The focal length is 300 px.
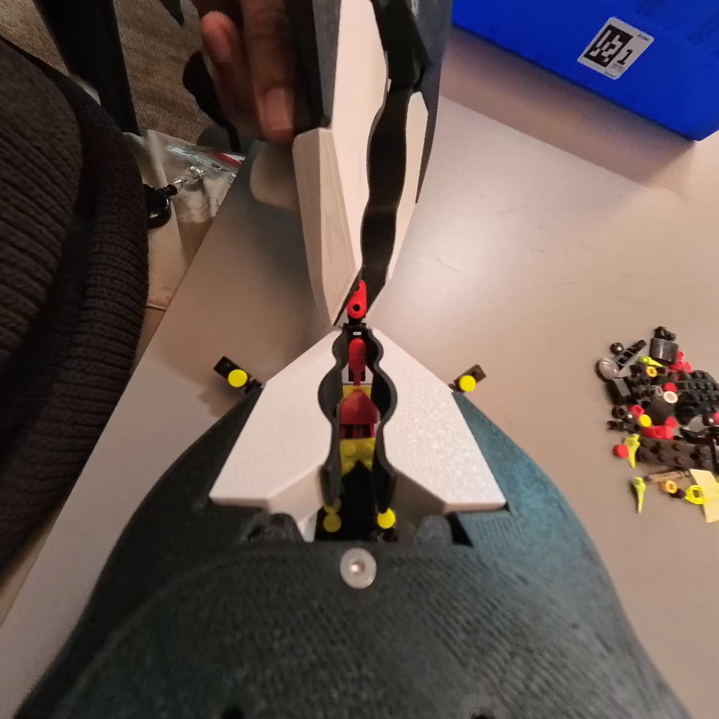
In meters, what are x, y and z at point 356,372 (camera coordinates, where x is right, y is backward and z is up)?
(-0.001, -0.136, -0.006)

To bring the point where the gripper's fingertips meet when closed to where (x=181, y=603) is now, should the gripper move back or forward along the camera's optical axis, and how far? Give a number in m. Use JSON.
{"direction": "back", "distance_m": 0.107}

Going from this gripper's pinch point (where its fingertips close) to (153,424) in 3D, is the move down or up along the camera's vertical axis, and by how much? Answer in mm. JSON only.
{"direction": "down", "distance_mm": 46}

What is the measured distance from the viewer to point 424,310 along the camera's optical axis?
192mm

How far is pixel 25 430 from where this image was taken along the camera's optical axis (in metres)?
0.137

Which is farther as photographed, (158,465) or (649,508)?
(649,508)

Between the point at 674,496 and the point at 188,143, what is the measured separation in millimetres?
452

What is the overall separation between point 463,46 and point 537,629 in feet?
1.235

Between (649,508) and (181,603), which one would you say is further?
(649,508)

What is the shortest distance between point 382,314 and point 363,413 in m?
0.074

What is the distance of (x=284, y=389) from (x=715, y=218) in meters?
0.411

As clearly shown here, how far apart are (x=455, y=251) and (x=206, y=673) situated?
0.220 m

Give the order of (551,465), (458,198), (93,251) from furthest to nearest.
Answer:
1. (458,198)
2. (551,465)
3. (93,251)

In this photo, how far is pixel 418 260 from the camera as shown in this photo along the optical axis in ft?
0.654

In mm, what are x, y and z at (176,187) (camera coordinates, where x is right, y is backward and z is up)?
(-136, -224, 128)

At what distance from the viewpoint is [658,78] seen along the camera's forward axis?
253mm

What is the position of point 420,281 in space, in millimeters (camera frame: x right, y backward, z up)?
(40, -196, 51)

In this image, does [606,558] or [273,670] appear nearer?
[273,670]

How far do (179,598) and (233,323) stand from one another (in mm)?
139

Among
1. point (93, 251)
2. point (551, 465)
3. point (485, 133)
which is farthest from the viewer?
point (485, 133)

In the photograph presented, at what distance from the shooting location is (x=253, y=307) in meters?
0.170

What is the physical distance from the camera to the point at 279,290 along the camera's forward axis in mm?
175

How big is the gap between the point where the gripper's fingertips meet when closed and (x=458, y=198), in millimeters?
140

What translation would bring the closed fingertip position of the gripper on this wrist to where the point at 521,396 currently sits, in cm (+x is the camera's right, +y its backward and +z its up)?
(10.3, -3.8, -3.8)

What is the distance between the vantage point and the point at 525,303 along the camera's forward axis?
0.684 ft

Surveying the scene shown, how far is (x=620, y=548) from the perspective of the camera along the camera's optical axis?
0.180 m

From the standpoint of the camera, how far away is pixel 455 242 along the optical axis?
20.8 centimetres
